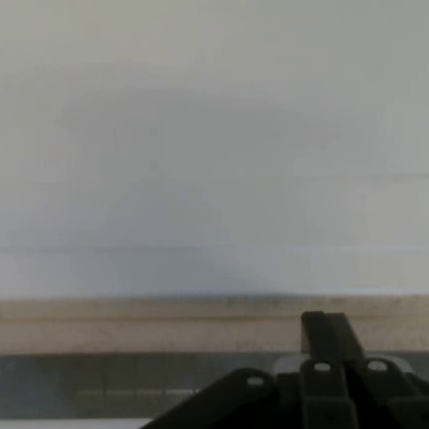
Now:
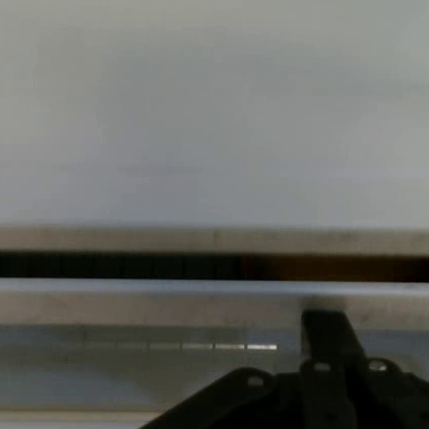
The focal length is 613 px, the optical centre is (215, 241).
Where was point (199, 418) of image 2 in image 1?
on the gripper
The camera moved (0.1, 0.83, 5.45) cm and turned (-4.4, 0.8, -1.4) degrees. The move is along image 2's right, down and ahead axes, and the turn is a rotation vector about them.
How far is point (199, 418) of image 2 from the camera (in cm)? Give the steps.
Match in image 1: it moves with the camera, so can't triangulate
Depth ≈ 11.9 cm
